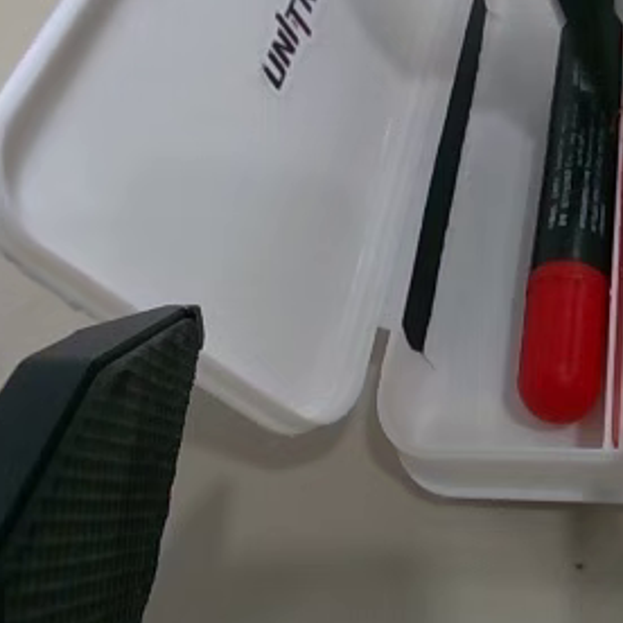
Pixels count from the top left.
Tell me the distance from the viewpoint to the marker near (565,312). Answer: ~175 millimeters.
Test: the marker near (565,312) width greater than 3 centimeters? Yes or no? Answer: No.
